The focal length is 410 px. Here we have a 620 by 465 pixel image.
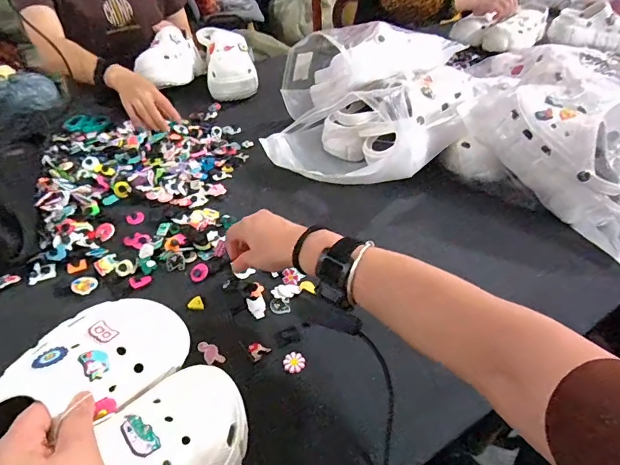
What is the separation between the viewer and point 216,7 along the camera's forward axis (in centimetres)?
225.2

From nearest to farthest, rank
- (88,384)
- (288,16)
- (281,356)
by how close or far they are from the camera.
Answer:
(88,384) < (281,356) < (288,16)

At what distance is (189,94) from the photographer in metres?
0.993

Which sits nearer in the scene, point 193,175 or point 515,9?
point 193,175

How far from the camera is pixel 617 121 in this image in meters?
0.627

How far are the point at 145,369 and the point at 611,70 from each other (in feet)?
3.383

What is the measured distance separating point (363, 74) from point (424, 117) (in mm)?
138

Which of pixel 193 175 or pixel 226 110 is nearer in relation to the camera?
pixel 193 175

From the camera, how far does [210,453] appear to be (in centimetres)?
34.2

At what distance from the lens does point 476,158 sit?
2.228ft

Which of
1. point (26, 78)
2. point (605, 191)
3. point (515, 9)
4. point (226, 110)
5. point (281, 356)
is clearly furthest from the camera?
point (26, 78)

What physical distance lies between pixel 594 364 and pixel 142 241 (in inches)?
21.80

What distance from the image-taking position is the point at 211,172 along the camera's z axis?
739mm

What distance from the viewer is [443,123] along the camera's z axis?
702mm

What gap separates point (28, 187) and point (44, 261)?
149mm

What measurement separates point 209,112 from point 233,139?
11.2cm

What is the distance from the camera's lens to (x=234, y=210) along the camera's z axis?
66.8 cm

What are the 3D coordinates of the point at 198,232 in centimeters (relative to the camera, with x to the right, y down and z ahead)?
(-16.3, 0.0, 60.8)

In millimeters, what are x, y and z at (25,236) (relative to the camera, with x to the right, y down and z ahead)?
(-393, 5, 573)

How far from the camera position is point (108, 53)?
102.2 centimetres

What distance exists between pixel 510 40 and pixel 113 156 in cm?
105.1

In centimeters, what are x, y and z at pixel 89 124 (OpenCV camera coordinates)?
(-44.0, -21.6, 82.7)

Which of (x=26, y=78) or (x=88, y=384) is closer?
(x=88, y=384)
